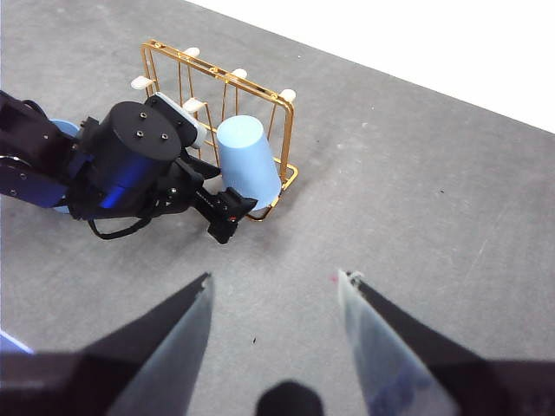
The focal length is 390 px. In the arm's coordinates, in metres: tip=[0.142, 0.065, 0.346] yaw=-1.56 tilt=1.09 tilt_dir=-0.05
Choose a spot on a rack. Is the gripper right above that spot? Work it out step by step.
Rack: pixel (287, 121)
Where the gripper would land: below the picture
Error right in the picture ≈ 0.027 m
Error up in the picture ≈ 0.333 m
Picture right, in the arm's axes = (cos(yaw), sin(yaw)) = (cos(-1.56), sin(-1.56)) = (0.011, -1.000)
Picture up, in the arm's axes = (-sin(yaw), cos(yaw)) = (1.000, 0.011)
Move = error right × picture right + error up × picture up = 0.027 × (0.011, -1.000) + 0.333 × (1.000, 0.011) = (0.333, -0.023) m
Target = tip + move = (0.142, 0.065) + (0.333, -0.023) = (0.475, 0.042) m
Length of the move = √(0.333² + (-0.023)²) = 0.334 m
Lined up (within 0.02 m)? 0.334 ≥ 0.02, so no
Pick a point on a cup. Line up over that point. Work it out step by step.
Cup: pixel (248, 160)
Where the gripper would land: below the picture
Error right in the picture ≈ -0.016 m
Error up in the picture ≈ 0.276 m
Picture right, in the arm's axes = (cos(yaw), sin(yaw)) = (cos(-1.56), sin(-1.56)) = (0.011, -1.000)
Picture up, in the arm's axes = (-sin(yaw), cos(yaw)) = (1.000, 0.011)
Move = error right × picture right + error up × picture up = -0.016 × (0.011, -1.000) + 0.276 × (1.000, 0.011) = (0.276, 0.019) m
Target = tip + move = (0.142, 0.065) + (0.276, 0.019) = (0.418, 0.084) m
Length of the move = √(0.276² + 0.019²) = 0.277 m
Lined up already (within 0.02 m)? 0.277 ≥ 0.02, so no
